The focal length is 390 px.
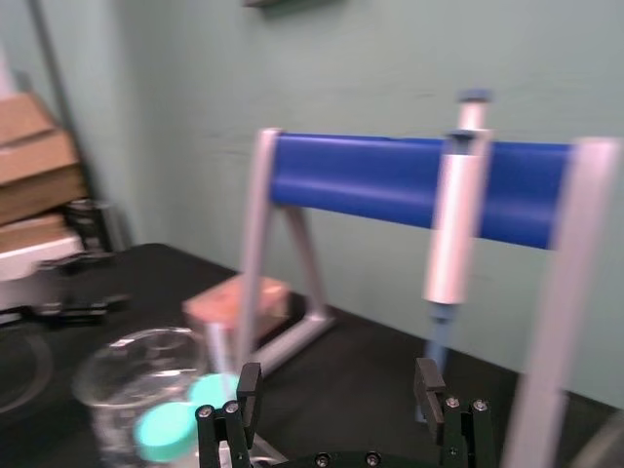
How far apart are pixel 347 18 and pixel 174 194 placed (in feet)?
2.83

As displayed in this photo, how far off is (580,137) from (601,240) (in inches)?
5.95

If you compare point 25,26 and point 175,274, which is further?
point 25,26

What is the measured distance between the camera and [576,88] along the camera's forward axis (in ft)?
1.72

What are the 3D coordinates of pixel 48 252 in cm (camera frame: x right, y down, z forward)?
(-108.3, 4.8, 153.9)

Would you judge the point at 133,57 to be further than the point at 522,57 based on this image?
Yes

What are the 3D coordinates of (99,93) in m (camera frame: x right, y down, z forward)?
(-0.813, -0.554, 1.433)

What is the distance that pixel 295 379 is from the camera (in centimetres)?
44.0

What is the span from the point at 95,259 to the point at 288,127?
1.810 feet

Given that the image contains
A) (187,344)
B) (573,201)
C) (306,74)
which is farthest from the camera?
(306,74)

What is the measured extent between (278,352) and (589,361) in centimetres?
51.2

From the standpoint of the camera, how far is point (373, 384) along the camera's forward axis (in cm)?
42.8

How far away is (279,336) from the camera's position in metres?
0.52

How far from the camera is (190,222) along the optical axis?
4.293ft

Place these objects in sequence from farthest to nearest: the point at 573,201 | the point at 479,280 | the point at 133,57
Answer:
the point at 133,57
the point at 479,280
the point at 573,201

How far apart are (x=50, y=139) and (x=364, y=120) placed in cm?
143.6

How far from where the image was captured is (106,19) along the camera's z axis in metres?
1.24

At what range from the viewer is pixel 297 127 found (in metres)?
0.86

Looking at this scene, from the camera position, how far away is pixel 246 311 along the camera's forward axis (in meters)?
0.41

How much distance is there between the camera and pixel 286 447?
1.174ft

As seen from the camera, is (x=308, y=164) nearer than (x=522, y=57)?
Yes

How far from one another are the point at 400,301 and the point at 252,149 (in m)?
0.53

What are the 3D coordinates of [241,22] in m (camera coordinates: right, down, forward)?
(-0.171, -0.498, 0.873)
